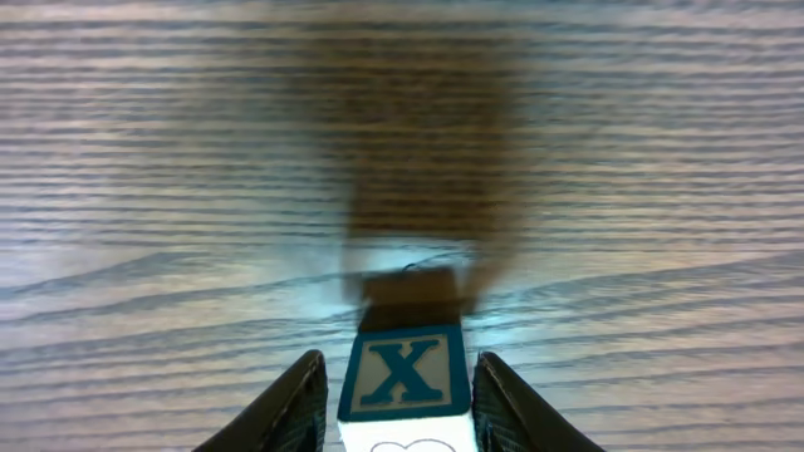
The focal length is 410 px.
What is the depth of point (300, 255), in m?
0.105
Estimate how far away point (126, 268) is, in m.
0.111
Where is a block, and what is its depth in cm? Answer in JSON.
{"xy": [406, 399], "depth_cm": 9.0}
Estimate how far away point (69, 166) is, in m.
0.099
